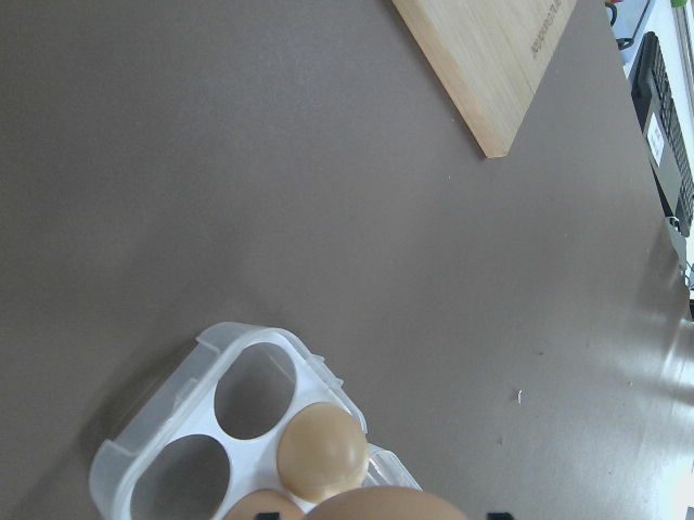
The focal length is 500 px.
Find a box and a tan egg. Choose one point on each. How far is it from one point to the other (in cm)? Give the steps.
Box: at (221, 438), depth: about 20.1 cm
Tan egg: at (323, 453), depth: about 21.0 cm
Offset in the image plane: about 4.1 cm
Depth offset = 21.0 - 20.1 = 0.9 cm
Total distance = sqrt(offset in the image plane^2 + depth offset^2) = sqrt(4.1^2 + 0.9^2) = 4.2 cm
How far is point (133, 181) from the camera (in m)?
0.205
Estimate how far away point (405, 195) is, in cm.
32.4
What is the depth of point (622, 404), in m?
0.648
